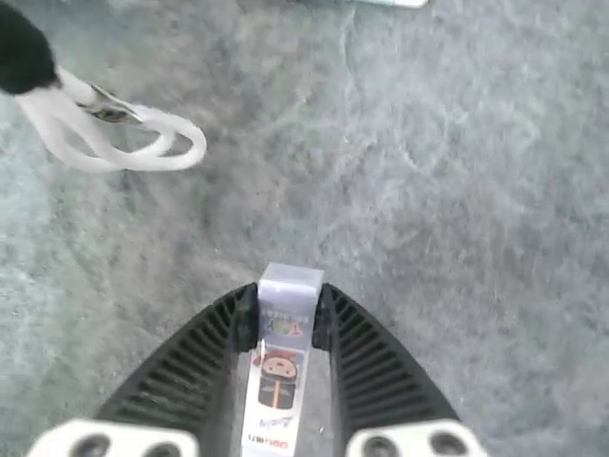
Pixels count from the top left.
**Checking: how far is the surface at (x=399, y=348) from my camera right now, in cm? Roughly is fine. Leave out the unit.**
10

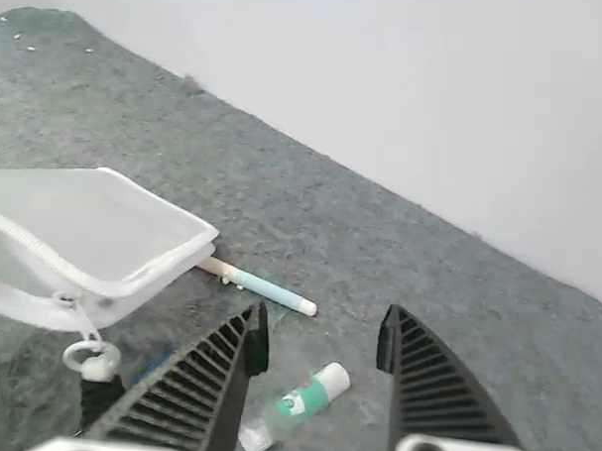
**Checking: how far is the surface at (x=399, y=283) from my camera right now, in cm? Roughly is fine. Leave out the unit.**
47

